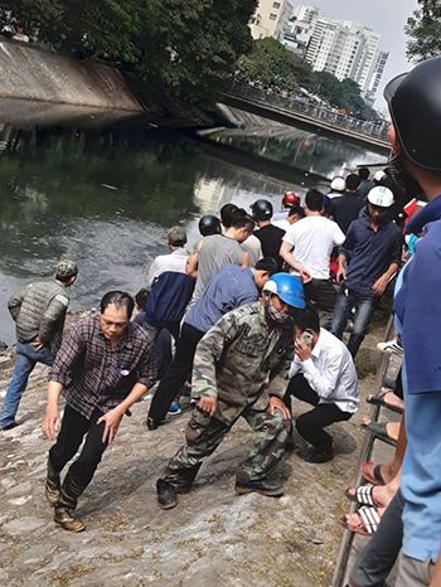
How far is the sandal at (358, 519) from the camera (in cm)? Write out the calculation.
Endpoints: (341, 520), (380, 520)
Real size ≈ 19.5 cm
Size in pixels = 380 − 341 = 39 px
Focal length ≈ 810 px
Distance from the camera = focal length × real size / size in pixels = 810 × 19.5 / 39 = 405.0 cm
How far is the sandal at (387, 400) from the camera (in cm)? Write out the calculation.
Endpoints: (367, 397), (403, 406)
Real size ≈ 28.7 cm
Size in pixels = √((403 − 367)² + (406 − 397)²) = 37 px
Distance from the camera = focal length × real size / size in pixels = 810 × 28.7 / 37 = 628.3 cm
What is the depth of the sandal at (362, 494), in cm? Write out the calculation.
Endpoints: (345, 492), (384, 506)
Real size ≈ 21.6 cm
Size in pixels = √((384 − 345)² + (506 − 492)²) = 41 px
Distance from the camera = focal length × real size / size in pixels = 810 × 21.6 / 41 = 426.7 cm
